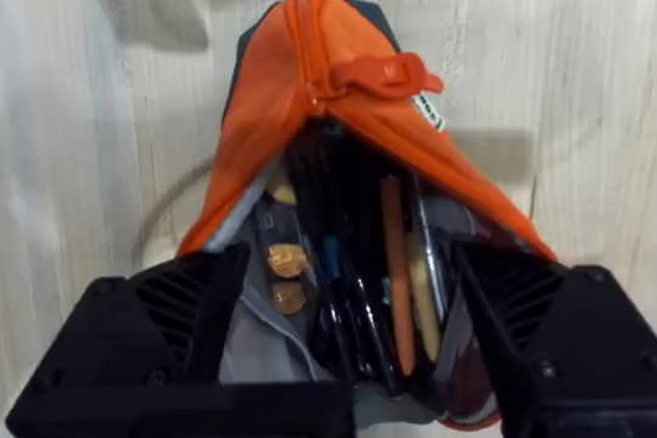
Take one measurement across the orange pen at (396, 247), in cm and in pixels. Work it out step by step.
Real size ≈ 10.7 cm
Opposite edges: (390, 176), (408, 375)
Apparent size = sqrt((408 - 390)^2 + (375 - 176)^2) = 200 px
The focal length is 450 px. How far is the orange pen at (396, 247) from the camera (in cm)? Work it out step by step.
Depth = focal length * real size / apparent size = 450 * 10.7 / 200 = 24.1 cm
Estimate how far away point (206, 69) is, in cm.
24.5
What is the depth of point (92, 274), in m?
0.268
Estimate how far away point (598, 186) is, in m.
0.260
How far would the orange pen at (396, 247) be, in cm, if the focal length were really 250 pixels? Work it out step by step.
Depth = focal length * real size / apparent size = 250 * 10.7 / 200 = 13.4 cm
